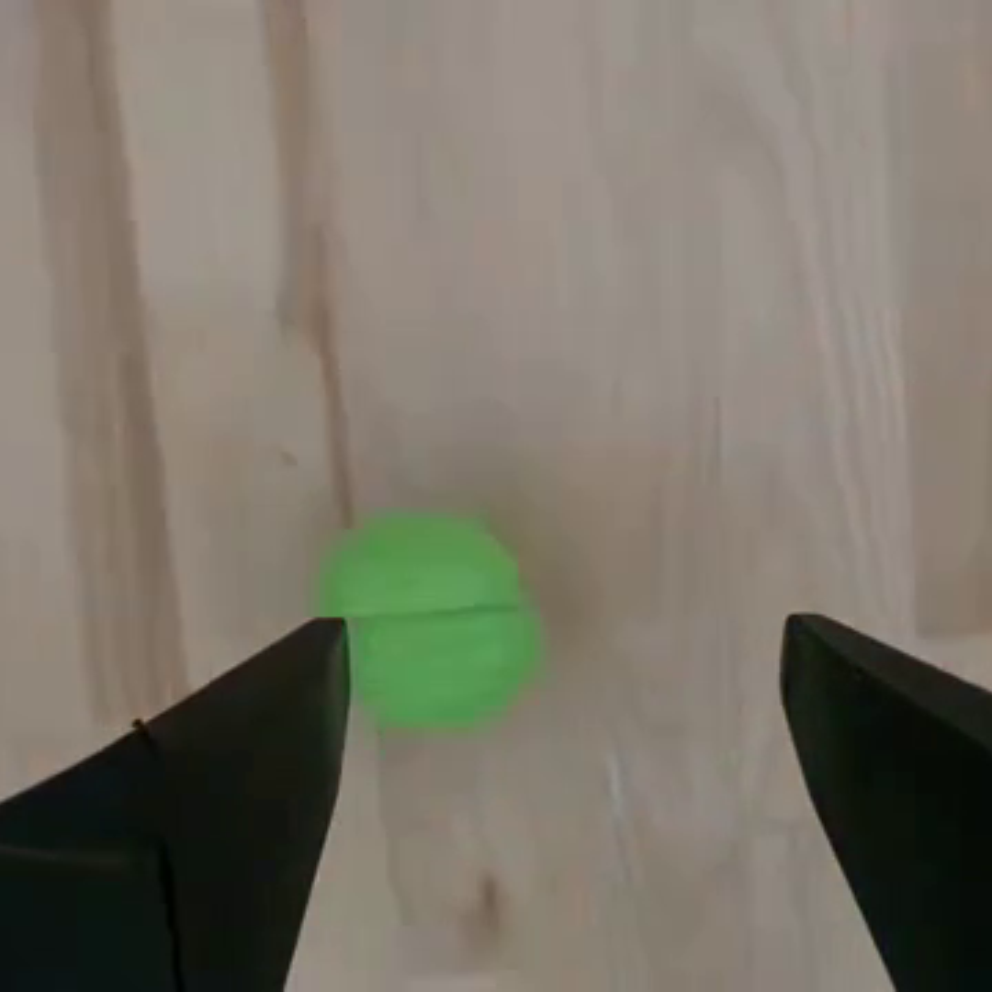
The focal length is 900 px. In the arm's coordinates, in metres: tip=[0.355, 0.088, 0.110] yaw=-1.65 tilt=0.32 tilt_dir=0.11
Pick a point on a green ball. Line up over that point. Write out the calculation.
Green ball: pixel (422, 582)
Spot straight below the gripper: (546, 552)
Error right in the image ≈ -0.027 m
Error up in the image ≈ -0.003 m
Image right, in the arm's axes = (cos(yaw), sin(yaw)) = (cos(-1.65), sin(-1.65)) = (-0.079, -0.997)
Image up, in the arm's axes = (-sin(yaw), cos(yaw)) = (0.997, -0.079)
Move = error right × image right + error up × image up = -0.027 × (-0.079, -0.997) + (-0.003) × (0.997, -0.079) = (-0.001, 0.027) m
Goal = tip + move = (0.355, 0.088) + (-0.001, 0.027) = (0.354, 0.115) m
Length of the move = √((-0.001)² + 0.027²) = 0.027 m
Lined up before the move (within 0.02 m)? 0.027 ≥ 0.02, so no
